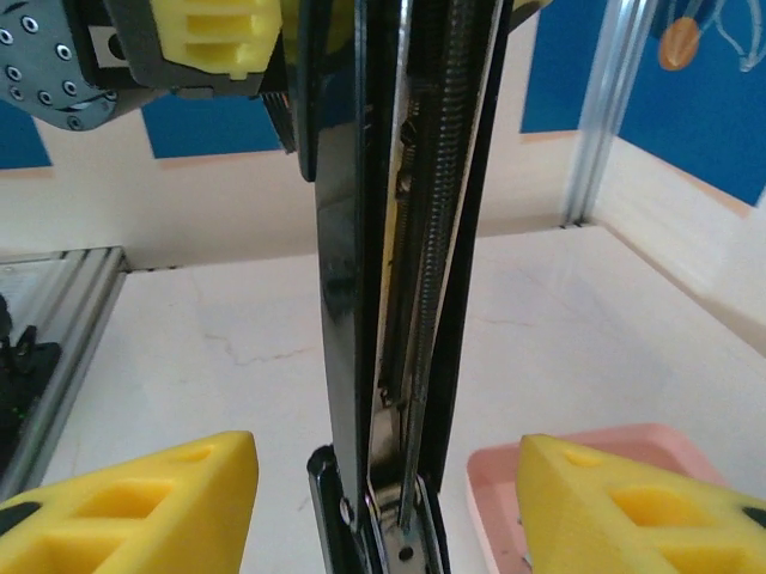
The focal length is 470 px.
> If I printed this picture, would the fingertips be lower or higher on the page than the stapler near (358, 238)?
lower
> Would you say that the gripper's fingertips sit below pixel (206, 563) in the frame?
no
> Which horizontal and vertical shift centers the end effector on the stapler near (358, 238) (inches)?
0.2 inches to the left, 1.8 inches up
